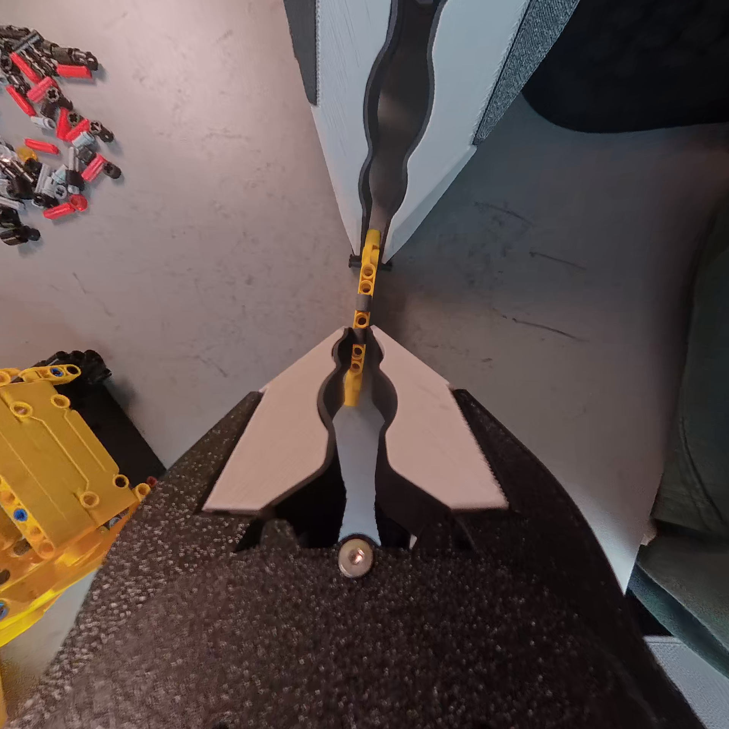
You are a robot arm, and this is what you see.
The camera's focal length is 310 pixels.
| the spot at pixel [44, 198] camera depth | 0.17 metres |
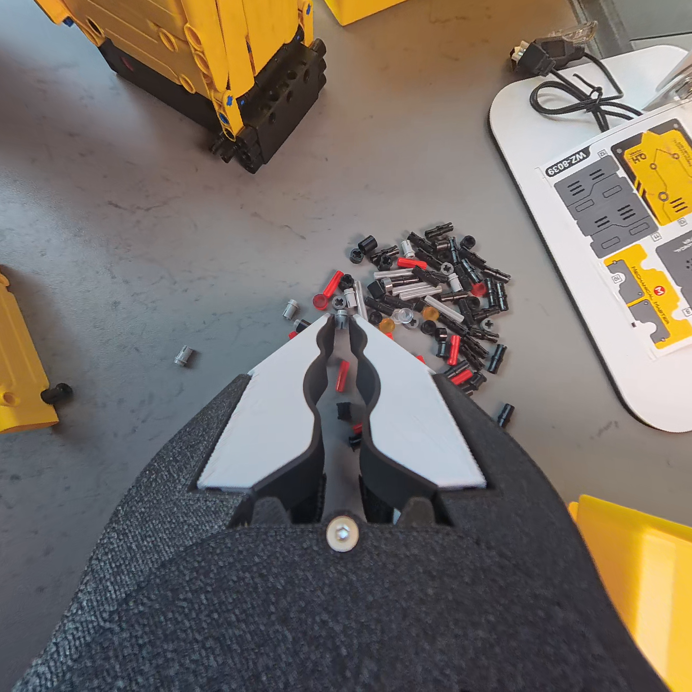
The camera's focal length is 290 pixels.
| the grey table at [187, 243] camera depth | 0.16 metres |
